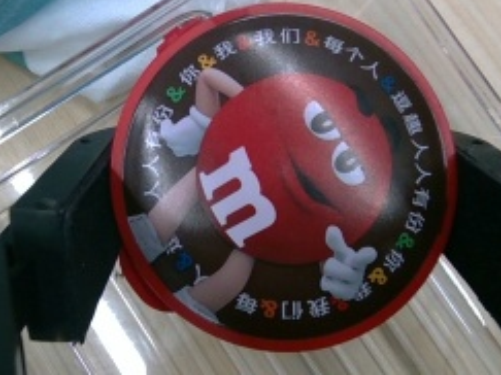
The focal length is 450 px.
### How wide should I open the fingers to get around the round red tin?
5.9 centimetres

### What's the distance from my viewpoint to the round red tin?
7.4 centimetres

